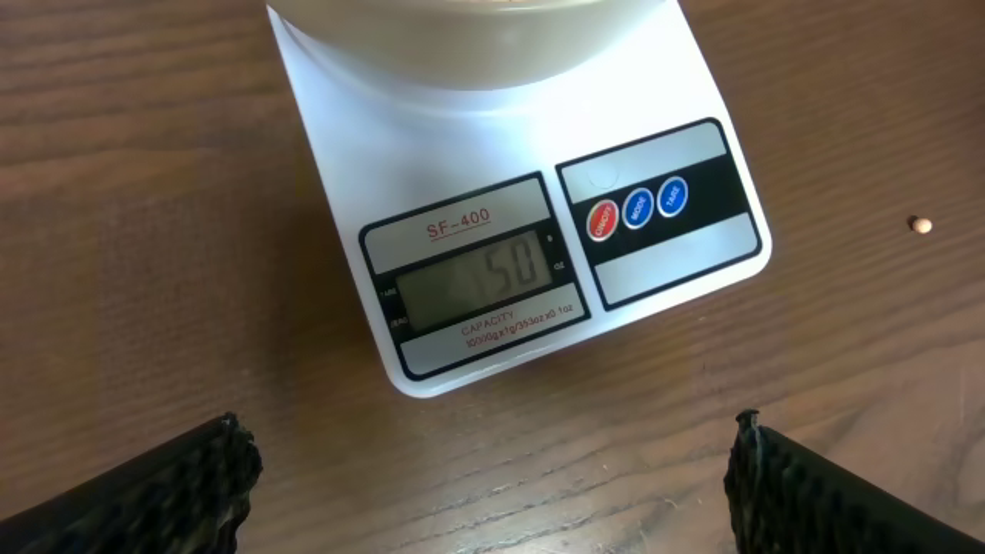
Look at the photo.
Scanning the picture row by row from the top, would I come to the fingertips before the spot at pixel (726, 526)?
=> Yes.
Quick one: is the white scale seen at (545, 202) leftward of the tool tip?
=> No
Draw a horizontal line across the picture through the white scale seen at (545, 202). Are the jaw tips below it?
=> Yes.
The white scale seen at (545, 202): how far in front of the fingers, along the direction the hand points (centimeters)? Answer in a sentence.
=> To be level with the white scale seen at (545, 202), the gripper must still advance 9.8 cm.
